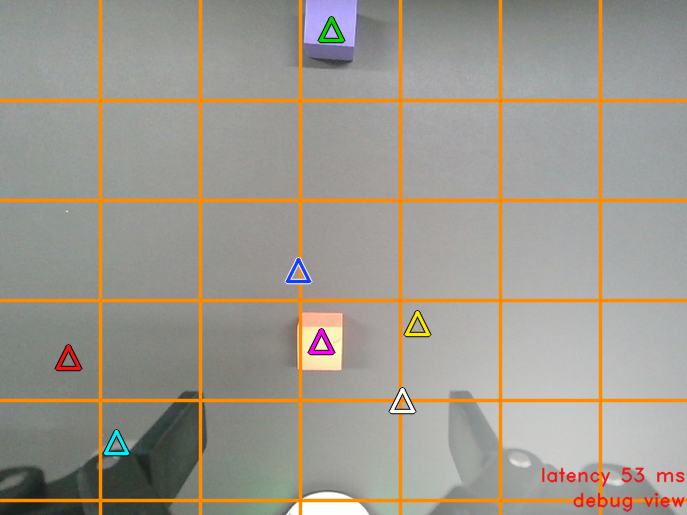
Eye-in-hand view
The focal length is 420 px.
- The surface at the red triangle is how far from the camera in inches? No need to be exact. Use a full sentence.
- Measured from the camera, the surface at the red triangle is 25 in away.
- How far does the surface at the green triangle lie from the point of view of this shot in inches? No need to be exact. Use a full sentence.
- The camera is separated from the surface at the green triangle by 19 in.
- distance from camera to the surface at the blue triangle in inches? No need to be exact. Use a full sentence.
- The surface at the blue triangle lies at roughly 24 in from the camera.
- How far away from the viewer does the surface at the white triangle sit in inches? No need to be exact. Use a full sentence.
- Measured from the camera, the surface at the white triangle is 25 in away.
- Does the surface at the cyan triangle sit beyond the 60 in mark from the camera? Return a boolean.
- false
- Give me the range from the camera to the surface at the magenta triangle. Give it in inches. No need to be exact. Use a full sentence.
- In this image, the depth of the surface at the magenta triangle is roughly 22 in.
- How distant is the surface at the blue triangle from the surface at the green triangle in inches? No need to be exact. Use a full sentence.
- Going straight from the surface at the green triangle to the surface at the blue triangle covers 12 in.
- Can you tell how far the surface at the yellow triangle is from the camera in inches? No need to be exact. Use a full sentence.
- The depth of the surface at the yellow triangle is 24 in.
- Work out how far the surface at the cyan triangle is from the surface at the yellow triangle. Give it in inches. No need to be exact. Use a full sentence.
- Taking depth into account, the surface at the cyan triangle and the surface at the yellow triangle are 20 in apart.
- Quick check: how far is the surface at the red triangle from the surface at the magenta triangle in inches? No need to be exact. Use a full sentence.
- The direct distance between the surface at the red triangle and the surface at the magenta triangle works out to 16 in.
